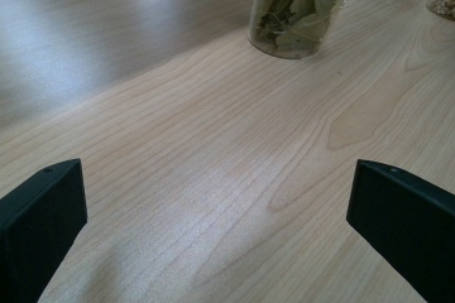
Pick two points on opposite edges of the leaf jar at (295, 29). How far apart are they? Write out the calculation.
Actual size ≈ 7.0 cm
Endpoints: (249, 29), (327, 29)
Size in pixels = 327 - 249 = 78 px
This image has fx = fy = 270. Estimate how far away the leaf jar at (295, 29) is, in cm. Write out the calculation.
Depth = focal length * actual size / size in pixels = 270 * 7.0 / 78 = 24.2 cm
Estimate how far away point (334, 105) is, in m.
0.215
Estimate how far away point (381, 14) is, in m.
0.336
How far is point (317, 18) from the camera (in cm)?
23.3
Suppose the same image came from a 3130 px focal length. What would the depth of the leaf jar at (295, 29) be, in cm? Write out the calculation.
Depth = focal length * actual size / size in pixels = 3130 * 7.0 / 78 = 280.9 cm
